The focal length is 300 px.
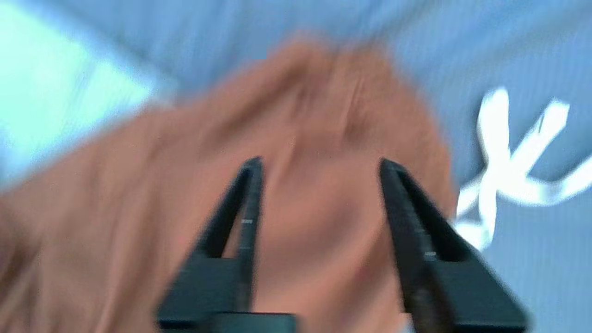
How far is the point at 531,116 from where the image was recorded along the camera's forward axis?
0.673 ft

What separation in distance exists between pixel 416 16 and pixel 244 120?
5.25 inches

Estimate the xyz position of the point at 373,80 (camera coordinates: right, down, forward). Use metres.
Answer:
(0.052, -0.060, 0.204)

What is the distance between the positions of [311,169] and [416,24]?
11.9cm

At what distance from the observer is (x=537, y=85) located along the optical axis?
20.2 centimetres

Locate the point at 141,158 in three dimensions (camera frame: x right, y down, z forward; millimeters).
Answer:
(-113, -6, 216)

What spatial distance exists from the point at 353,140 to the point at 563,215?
160mm

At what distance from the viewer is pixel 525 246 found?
0.215 m

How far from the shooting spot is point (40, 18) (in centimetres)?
19.4

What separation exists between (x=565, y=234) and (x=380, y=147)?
0.484 feet

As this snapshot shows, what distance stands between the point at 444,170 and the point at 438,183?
0.010 metres

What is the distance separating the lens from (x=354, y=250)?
8.67 inches

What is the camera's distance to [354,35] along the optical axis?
0.650 ft

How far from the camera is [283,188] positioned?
8.51 inches

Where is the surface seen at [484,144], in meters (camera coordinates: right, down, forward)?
(0.131, -0.016, 0.209)

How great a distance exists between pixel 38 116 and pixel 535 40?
34.2 cm

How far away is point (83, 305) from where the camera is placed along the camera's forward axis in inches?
8.90

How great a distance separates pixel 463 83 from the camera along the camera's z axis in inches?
7.96
